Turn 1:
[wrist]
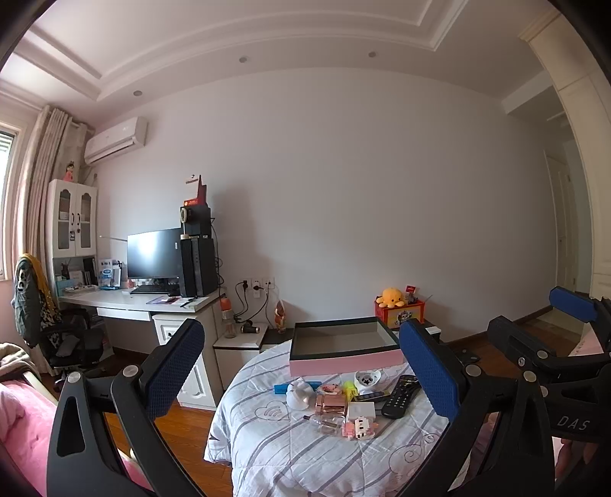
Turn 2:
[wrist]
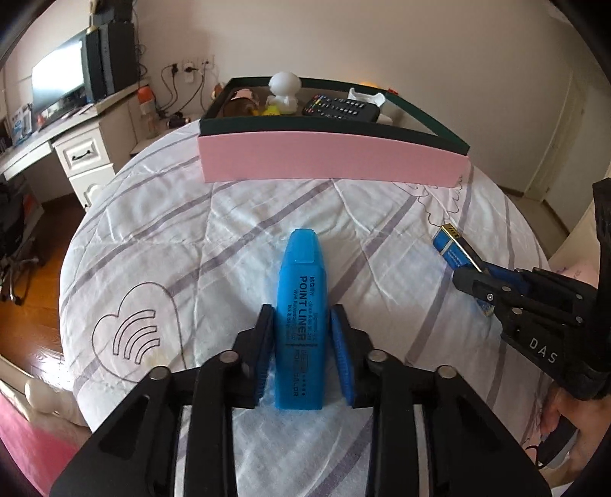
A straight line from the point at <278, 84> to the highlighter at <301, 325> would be 12.6 inches long.
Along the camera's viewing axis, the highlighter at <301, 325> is 4.0 inches out.
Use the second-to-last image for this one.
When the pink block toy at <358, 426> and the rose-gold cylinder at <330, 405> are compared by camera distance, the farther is the rose-gold cylinder.
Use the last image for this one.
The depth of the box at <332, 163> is 7.9 inches.
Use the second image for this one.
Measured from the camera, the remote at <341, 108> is 9.8 inches away.
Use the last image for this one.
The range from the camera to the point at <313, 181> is 8.1 inches.
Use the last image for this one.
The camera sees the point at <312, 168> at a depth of 7.9 inches.
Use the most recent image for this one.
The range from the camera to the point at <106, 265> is 4.9 inches.
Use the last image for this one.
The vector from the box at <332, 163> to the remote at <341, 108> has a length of 4.4 inches.
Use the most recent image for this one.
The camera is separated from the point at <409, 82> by 41.5 inches.
